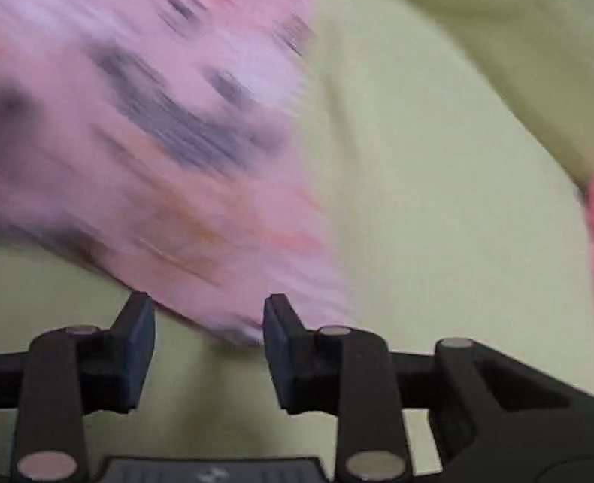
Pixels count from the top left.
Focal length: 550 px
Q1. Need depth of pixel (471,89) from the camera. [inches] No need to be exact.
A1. 23 inches.

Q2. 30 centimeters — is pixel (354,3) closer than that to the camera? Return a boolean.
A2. False

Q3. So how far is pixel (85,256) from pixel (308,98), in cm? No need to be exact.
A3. I'd say 23 centimeters.

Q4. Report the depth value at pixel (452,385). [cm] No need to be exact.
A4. About 8 centimeters.

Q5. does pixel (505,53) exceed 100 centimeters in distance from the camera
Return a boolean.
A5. False

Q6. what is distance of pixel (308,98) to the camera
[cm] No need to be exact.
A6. 39 centimeters or so.

